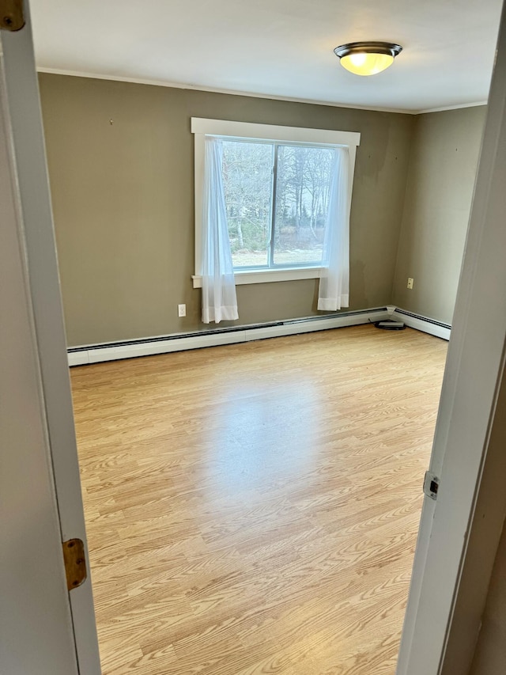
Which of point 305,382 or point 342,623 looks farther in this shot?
point 305,382

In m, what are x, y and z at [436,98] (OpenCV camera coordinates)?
(1.58, -2.07, 3.99)

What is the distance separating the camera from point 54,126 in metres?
3.34

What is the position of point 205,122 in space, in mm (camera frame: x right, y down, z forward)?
(-387, -1771, 3799)

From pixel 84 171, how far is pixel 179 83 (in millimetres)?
1012

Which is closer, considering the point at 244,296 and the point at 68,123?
the point at 68,123

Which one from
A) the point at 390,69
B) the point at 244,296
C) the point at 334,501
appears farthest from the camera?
the point at 244,296

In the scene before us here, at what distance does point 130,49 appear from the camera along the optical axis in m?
2.66

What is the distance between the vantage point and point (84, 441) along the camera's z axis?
2787mm

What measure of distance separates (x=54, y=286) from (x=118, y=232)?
3.38 m

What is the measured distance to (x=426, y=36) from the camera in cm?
227

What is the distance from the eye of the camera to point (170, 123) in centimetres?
371

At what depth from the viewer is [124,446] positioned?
2758 millimetres

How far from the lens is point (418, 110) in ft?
15.2

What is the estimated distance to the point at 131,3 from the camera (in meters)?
1.93

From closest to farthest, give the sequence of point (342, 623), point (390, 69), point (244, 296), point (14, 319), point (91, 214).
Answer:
point (14, 319) → point (342, 623) → point (390, 69) → point (91, 214) → point (244, 296)

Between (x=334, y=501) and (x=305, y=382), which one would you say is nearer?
(x=334, y=501)

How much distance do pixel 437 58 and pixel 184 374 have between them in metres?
2.75

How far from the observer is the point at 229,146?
4051 mm

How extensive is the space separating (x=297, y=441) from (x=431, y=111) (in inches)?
146

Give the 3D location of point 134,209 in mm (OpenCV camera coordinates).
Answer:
(-973, -1047, 3771)

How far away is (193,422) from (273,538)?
1.13m

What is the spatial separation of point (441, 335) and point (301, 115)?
2.57 meters
